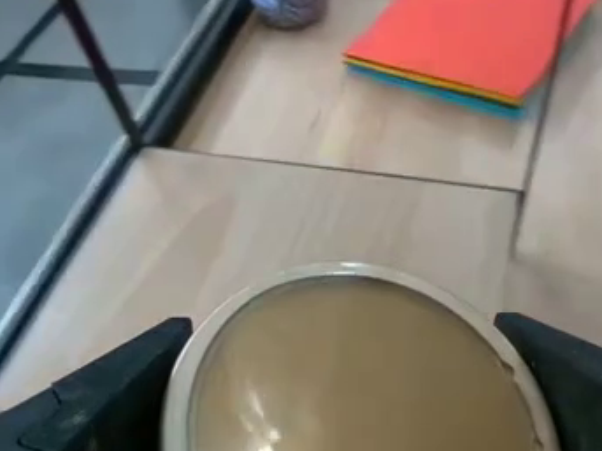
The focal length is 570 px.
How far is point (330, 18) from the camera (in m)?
0.446
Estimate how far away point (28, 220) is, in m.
1.584
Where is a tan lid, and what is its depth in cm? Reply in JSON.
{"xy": [358, 427], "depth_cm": 8.7}
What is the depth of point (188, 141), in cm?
38.7
